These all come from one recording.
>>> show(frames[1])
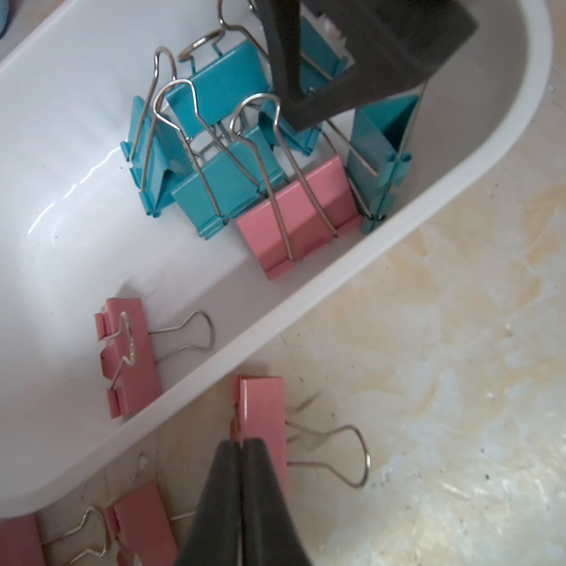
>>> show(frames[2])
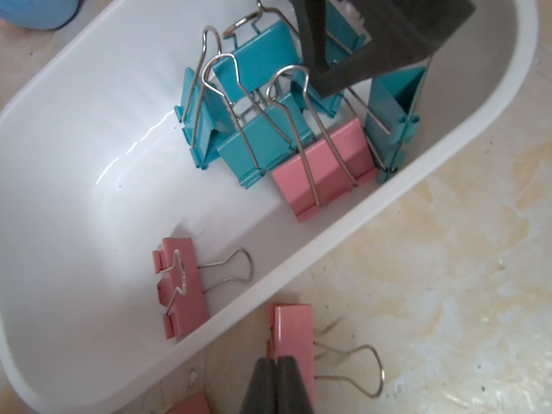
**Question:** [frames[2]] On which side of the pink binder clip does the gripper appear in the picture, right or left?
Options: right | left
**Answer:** right

